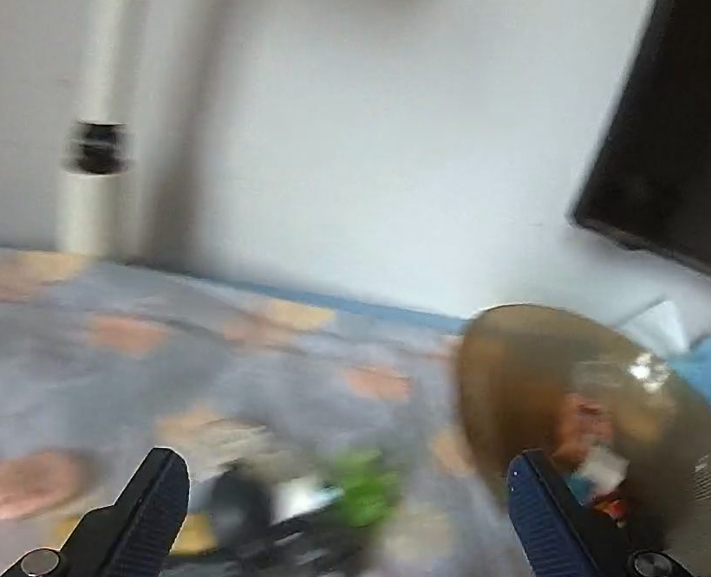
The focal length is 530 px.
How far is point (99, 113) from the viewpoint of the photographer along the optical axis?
30.4 centimetres

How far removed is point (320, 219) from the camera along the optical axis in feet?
1.492

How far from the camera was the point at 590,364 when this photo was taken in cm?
43.4

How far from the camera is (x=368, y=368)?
0.409 m

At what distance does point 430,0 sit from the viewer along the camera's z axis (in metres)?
0.367

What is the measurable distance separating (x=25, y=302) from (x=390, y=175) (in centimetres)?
30.4

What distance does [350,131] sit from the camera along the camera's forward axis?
0.418 m

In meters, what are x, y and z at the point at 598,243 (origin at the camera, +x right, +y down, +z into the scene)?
(0.249, -0.048, 0.506)

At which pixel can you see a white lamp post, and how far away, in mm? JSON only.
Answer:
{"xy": [107, 85], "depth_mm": 294}

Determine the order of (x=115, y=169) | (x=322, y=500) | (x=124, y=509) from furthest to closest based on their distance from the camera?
(x=115, y=169) → (x=322, y=500) → (x=124, y=509)

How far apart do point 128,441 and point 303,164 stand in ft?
0.834

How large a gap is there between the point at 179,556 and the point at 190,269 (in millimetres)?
283

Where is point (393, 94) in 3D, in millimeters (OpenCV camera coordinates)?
(30, -154, 406)

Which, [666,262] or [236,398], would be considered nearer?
[236,398]

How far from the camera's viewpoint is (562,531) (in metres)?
0.081

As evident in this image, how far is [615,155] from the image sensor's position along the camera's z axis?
1.132 feet

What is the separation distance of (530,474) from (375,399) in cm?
28.7

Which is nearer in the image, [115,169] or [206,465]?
[206,465]
